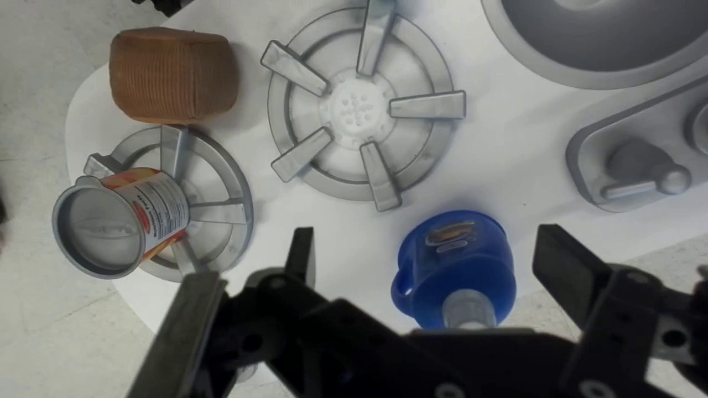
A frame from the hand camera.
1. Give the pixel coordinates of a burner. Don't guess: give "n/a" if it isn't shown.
(357, 108)
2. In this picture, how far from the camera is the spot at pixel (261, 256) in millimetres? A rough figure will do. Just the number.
334
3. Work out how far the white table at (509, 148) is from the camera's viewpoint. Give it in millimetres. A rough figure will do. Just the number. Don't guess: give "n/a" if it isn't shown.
274
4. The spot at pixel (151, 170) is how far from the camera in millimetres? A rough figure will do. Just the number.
301
